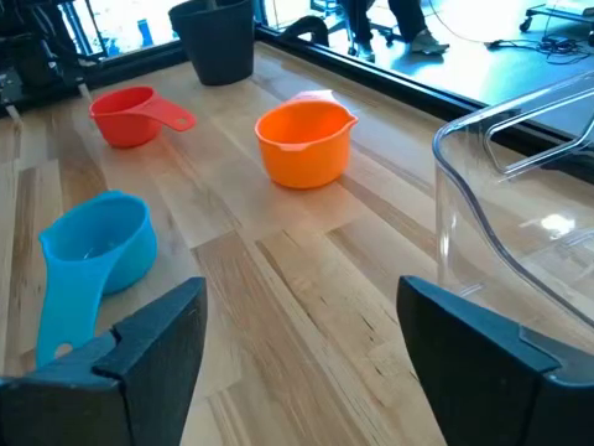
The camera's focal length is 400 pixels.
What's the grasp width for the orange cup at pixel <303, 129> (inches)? 2.8 in.
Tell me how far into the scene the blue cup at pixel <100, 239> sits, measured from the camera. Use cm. 30.5 cm.
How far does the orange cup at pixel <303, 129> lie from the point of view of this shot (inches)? 14.3 in.
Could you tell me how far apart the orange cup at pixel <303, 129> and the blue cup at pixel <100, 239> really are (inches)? 7.8 in.
